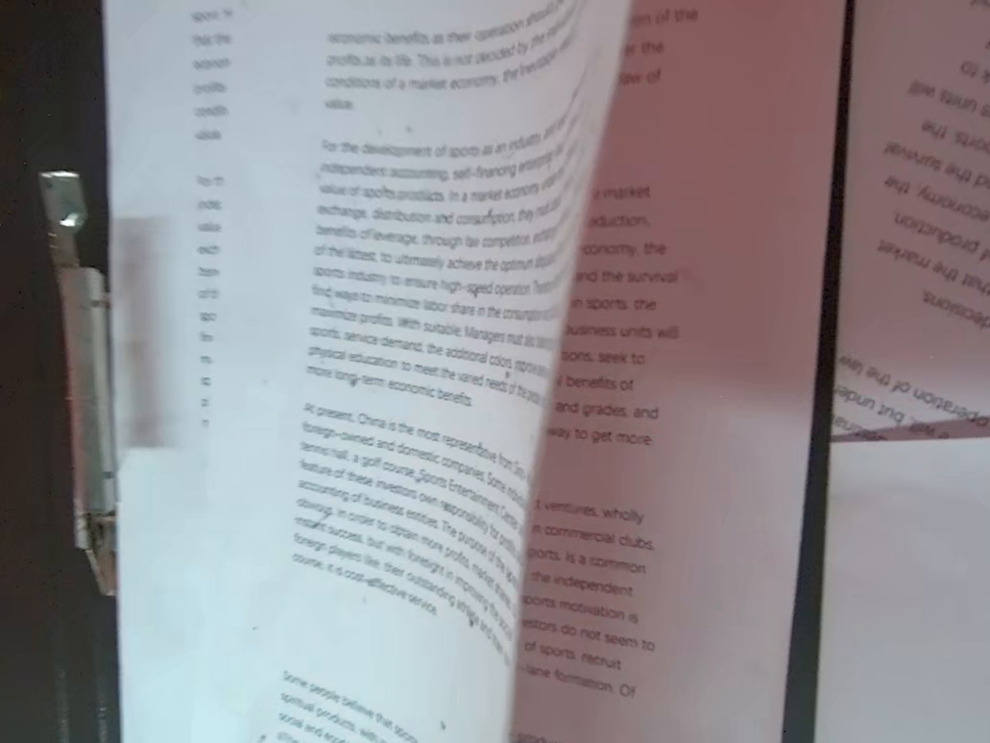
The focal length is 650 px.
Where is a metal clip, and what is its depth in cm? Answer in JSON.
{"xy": [64, 203], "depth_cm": 20.3}
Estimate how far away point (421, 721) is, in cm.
19.7
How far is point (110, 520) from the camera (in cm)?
22.5
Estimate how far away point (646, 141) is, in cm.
16.1
